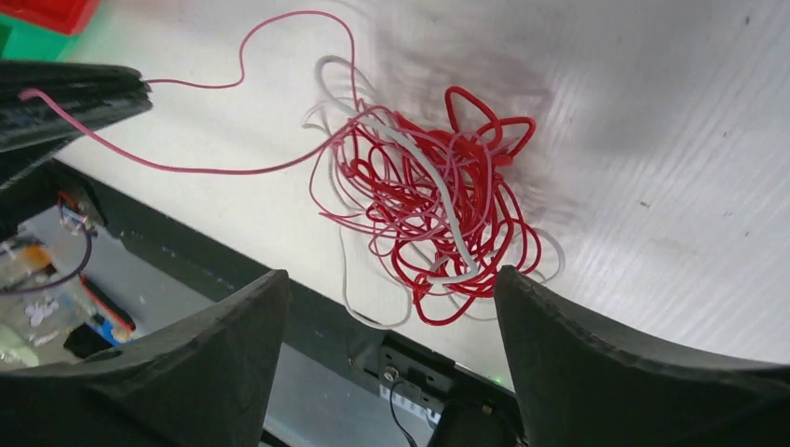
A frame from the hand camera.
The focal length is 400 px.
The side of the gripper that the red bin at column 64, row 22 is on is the left.
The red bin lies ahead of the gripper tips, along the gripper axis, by 163mm.
